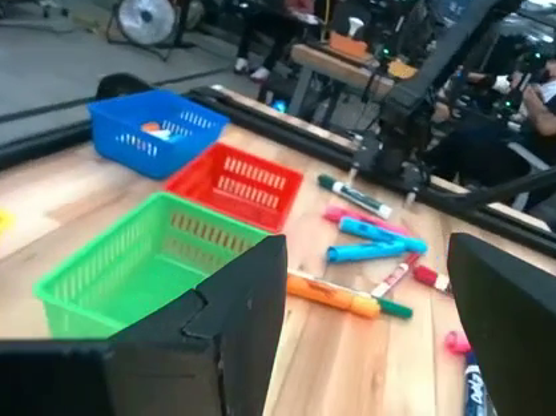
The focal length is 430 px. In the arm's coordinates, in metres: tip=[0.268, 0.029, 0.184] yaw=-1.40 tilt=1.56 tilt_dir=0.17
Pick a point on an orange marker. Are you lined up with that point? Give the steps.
Orange marker: at (305, 287)
Going straight down, the gripper lands: below the image
Error right in the image ≈ 0.020 m
Error up in the image ≈ 0.244 m
Image right, in the arm's axes = (cos(yaw), sin(yaw)) = (cos(-1.40), sin(-1.40)) = (0.170, -0.985)
Image up, in the arm's axes = (-sin(yaw), cos(yaw)) = (0.985, 0.170)
Move = error right · image right + error up · image up = 0.020 · (0.170, -0.985) + 0.244 · (0.985, 0.170) = (0.244, 0.022) m
Target = tip + move = (0.268, 0.029) + (0.244, 0.022) = (0.512, 0.051) m
Length of the move = √(0.244² + 0.022²) = 0.245 m
Lined up (within 0.02 m)? 0.245 ≥ 0.02, so no
